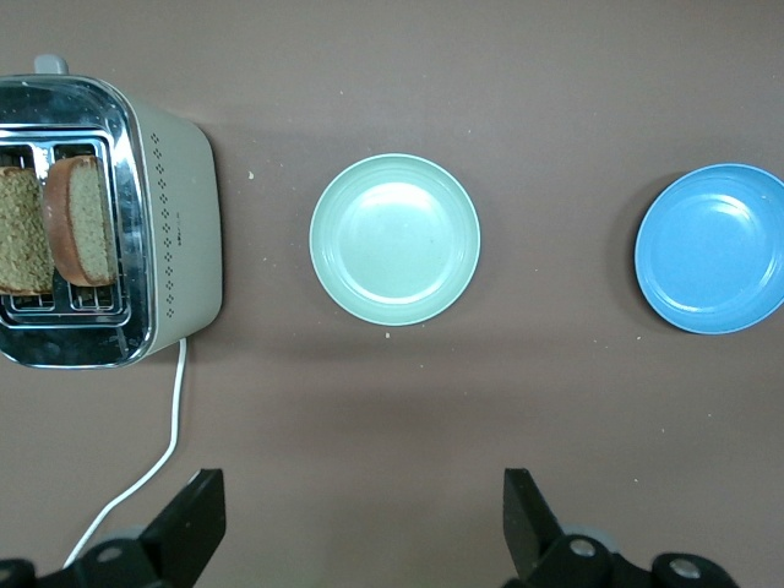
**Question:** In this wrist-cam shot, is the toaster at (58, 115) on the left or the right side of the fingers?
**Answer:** Left

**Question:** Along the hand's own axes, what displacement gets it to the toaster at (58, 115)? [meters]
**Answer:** Left 0.265 metres; up 0.192 metres; forward 0.236 metres

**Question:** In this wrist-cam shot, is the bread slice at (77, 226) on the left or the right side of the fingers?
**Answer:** Left

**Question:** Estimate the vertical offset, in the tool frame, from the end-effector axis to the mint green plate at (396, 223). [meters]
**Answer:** Up 0.116 metres

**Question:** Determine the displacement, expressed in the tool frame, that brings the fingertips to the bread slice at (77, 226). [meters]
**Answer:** Left 0.237 metres; up 0.101 metres; forward 0.210 metres

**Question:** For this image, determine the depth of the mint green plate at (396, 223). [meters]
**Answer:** 0.564 metres

